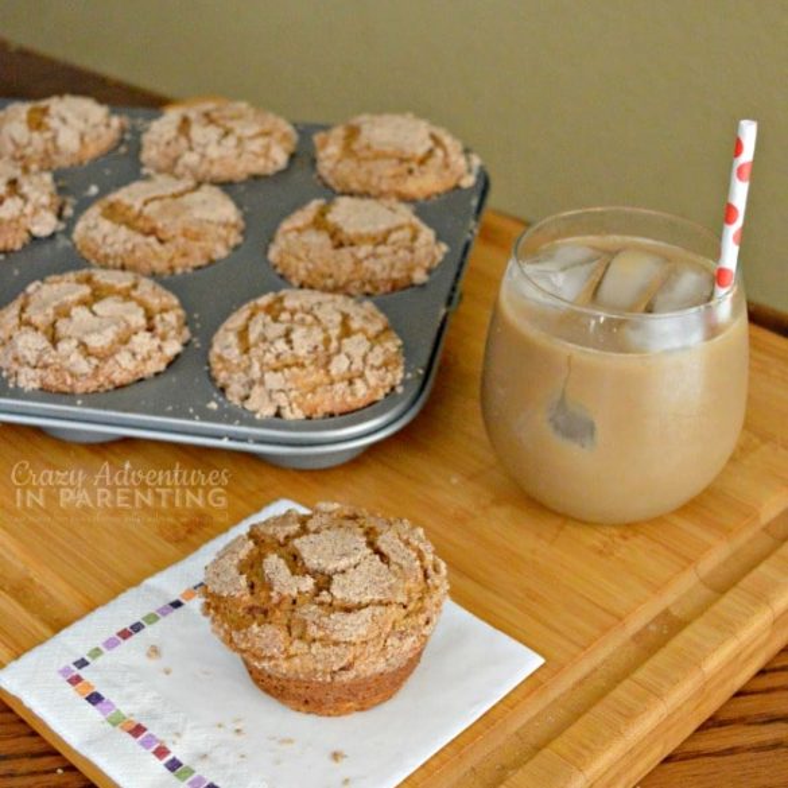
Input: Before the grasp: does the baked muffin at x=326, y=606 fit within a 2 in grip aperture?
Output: no
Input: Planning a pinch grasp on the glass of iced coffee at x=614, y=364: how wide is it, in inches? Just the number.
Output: 3.9
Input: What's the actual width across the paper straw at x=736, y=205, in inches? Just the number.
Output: 0.3
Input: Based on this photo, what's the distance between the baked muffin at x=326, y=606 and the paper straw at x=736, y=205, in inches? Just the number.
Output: 7.9
